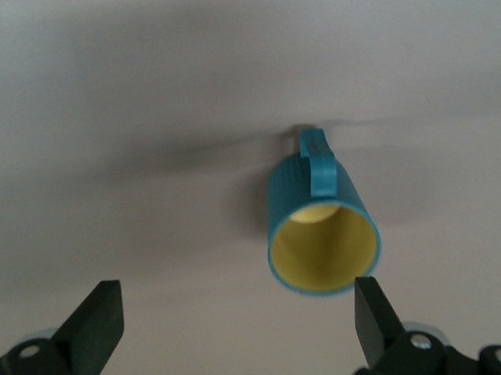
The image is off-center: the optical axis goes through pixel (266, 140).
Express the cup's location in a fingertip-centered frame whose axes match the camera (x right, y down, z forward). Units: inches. [2.4, 1.0, 7.4]
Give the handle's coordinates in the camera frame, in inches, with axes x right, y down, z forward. [1.4, 0.3, 11.5]
